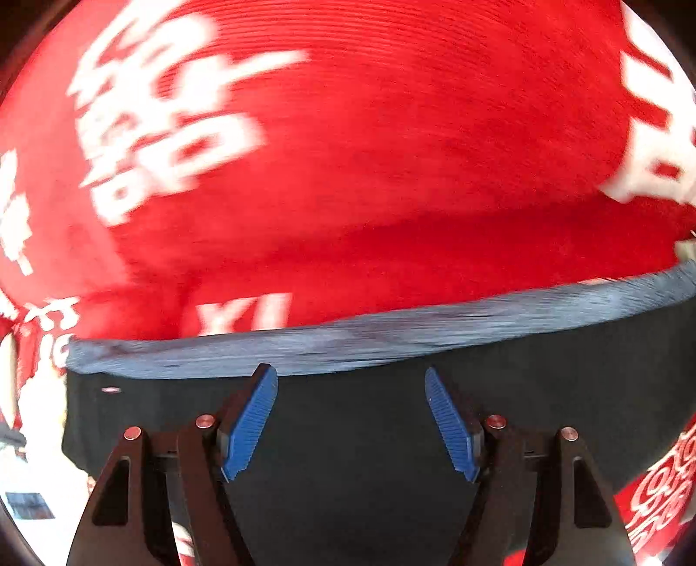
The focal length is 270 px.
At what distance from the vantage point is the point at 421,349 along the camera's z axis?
151 mm

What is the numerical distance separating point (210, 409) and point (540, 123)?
0.910 ft

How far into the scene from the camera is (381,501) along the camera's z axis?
0.125 meters

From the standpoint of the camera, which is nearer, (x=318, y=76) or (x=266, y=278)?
(x=318, y=76)

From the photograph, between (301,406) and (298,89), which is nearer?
(298,89)

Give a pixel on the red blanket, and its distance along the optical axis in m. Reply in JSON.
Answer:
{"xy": [369, 174], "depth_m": 0.123}

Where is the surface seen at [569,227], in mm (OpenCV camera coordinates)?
(172, -55, 154)

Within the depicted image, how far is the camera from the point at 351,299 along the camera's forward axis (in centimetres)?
20.6

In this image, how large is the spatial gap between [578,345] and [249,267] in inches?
10.34

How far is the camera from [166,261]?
7.48 inches

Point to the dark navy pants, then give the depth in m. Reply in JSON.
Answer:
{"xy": [353, 435], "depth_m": 0.149}

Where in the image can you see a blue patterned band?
(391,335)

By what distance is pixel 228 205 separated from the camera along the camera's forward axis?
14.1cm

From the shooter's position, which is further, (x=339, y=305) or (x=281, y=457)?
(x=339, y=305)

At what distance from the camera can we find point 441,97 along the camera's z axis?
0.082 m

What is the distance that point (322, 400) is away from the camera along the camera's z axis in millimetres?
160

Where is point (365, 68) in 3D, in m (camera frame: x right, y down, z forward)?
(0.006, -0.087, 0.074)

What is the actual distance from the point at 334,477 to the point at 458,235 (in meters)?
0.181

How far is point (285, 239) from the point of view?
0.581 feet

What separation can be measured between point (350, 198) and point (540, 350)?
14.8 cm
